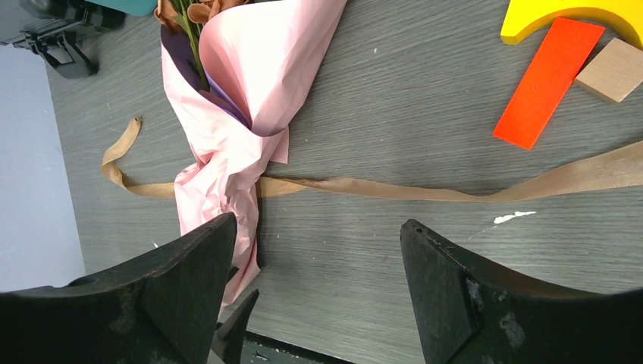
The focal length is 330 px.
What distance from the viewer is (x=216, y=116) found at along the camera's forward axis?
28.1cm

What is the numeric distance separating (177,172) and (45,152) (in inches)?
19.24

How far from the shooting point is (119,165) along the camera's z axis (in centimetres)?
54.8

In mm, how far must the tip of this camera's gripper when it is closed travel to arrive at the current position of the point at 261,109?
136

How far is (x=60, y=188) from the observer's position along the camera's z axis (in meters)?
0.727

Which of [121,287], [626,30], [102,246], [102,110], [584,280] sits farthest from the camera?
[102,246]

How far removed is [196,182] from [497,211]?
0.282 m

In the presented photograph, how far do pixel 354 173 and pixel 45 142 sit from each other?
2.530 ft

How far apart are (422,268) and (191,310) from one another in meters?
0.077

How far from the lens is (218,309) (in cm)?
12.5

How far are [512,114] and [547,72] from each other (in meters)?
0.030

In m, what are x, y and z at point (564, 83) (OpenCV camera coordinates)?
(0.143, -0.059, 0.192)

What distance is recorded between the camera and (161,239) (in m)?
0.506

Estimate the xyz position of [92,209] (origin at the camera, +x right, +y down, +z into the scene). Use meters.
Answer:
(-0.455, 0.052, 0.639)

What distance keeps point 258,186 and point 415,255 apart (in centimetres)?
26.6

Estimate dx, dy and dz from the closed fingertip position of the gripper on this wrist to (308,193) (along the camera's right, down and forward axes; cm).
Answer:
(-1.2, -0.6, 18.0)

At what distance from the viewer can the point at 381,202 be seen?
0.938ft

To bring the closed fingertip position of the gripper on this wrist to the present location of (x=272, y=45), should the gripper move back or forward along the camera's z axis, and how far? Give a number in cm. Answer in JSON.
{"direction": "forward", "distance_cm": 8.1}

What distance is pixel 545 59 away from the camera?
0.196m

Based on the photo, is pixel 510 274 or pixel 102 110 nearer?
pixel 510 274

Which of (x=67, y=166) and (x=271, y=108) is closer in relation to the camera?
(x=271, y=108)

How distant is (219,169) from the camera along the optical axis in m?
0.322

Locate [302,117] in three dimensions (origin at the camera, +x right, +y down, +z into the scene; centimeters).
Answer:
(-2.0, -6.3, 31.9)

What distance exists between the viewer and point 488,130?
9.08 inches

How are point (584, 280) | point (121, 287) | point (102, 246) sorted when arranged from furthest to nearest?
point (102, 246)
point (584, 280)
point (121, 287)

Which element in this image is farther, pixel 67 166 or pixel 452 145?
pixel 67 166

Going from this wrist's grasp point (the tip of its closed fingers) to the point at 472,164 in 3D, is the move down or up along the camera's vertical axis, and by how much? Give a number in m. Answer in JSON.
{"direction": "up", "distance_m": 0.030}
